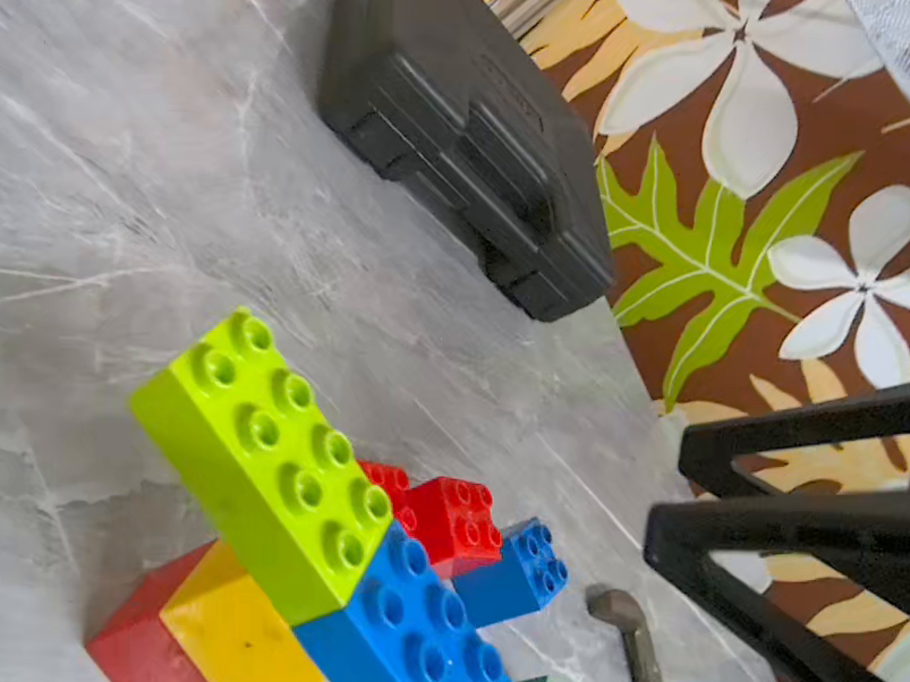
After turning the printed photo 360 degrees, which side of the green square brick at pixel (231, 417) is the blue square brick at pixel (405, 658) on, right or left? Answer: Right.
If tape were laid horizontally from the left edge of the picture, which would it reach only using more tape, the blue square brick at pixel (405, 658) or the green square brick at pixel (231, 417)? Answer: The blue square brick.
